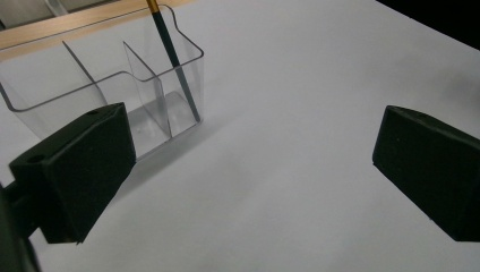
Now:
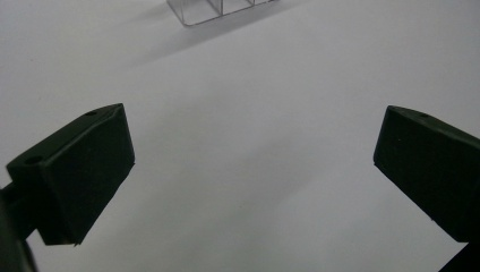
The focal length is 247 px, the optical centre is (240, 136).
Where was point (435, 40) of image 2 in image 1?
[365, 151]
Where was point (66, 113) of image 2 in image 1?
out of view
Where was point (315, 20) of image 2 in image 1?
[242, 147]
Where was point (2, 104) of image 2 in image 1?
out of view
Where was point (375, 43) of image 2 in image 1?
[307, 168]
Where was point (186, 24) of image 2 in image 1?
hidden
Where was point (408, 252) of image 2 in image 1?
out of view
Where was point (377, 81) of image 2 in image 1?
[315, 224]
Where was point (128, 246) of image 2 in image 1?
out of view
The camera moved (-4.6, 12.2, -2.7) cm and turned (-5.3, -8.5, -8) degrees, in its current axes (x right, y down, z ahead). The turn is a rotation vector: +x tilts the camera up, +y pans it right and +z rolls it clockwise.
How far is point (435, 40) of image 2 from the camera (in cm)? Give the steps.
Same point in image 1: (365, 151)
Lens distortion: small
Without the rotation = (365, 151) rotated by (5.3, 8.5, 8) degrees = (412, 150)
Disparity in y = 150 - 40 = 110 px
Pixels from centre = 150 - 136 = 14 px
Depth = (focal length * move down - pixels from centre * move ahead) / disparity = (247 * 12.2 - 14 * (-2.7)) / 110 = (3013.4 - (-37.8)) / 110 = 3051.2 / 110 = 27.7 cm
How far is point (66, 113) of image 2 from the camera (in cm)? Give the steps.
Same point in image 1: out of view, so can't triangulate
Estimated depth ~ 20.1 cm
